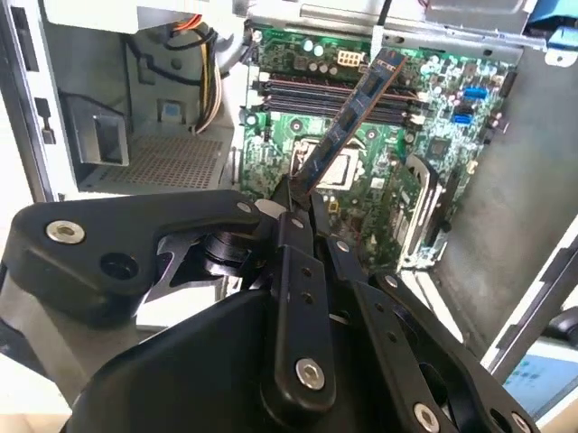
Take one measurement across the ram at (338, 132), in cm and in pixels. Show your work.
Real size: about 6.8 cm
Opposite edges: (295, 196), (395, 52)
Size in the image = sqrt((395 - 295)^2 + (196 - 52)^2) = 175 px
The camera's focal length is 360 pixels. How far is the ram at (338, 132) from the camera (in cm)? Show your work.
Depth = focal length * real size / size in the image = 360 * 6.8 / 175 = 14.0 cm
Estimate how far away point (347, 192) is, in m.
0.385
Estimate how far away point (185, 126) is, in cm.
34.3
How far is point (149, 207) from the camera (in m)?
0.087
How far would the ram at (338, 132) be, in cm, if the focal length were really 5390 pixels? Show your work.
Depth = focal length * real size / size in the image = 5390 * 6.8 / 175 = 209.4 cm
